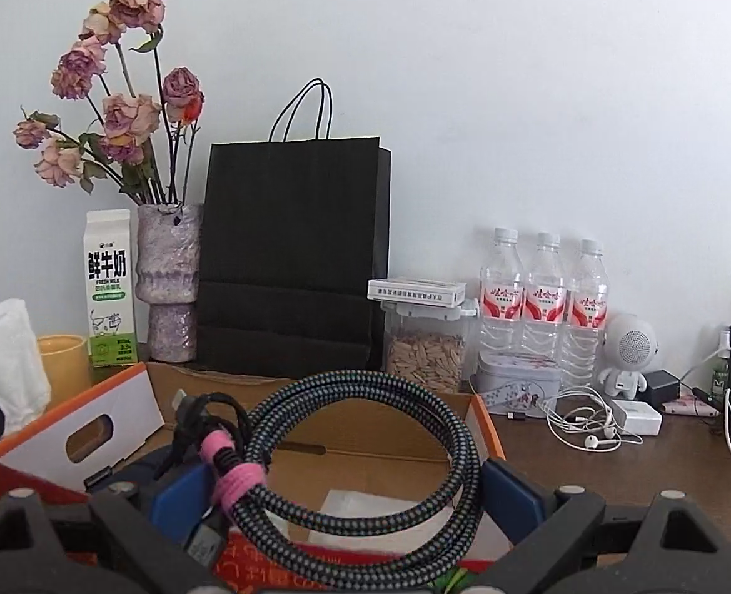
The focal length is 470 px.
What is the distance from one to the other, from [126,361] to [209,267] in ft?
0.64

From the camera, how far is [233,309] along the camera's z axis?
2.051 ft

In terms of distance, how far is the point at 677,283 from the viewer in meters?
0.60

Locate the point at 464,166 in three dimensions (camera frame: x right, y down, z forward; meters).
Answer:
(0.142, -0.190, 0.644)

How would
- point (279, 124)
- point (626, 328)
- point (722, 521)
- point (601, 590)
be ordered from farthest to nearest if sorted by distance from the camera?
point (279, 124) → point (626, 328) → point (722, 521) → point (601, 590)

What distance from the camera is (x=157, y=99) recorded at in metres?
0.72

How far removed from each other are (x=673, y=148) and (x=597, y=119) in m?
0.13

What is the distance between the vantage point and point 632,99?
57.7 cm

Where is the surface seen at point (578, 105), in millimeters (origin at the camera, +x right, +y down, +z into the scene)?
(314, -291, 597)

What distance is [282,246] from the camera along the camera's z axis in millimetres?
600

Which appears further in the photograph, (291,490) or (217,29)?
(217,29)

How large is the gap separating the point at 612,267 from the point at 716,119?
327 mm

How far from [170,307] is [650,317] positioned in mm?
723

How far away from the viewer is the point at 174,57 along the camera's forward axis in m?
0.71

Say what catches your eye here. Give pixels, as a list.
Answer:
- dark case (146, 464)
- coiled braided black cable (365, 478)

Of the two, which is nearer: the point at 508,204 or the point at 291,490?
the point at 291,490

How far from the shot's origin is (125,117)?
0.51 metres

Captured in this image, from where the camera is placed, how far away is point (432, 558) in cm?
10.8
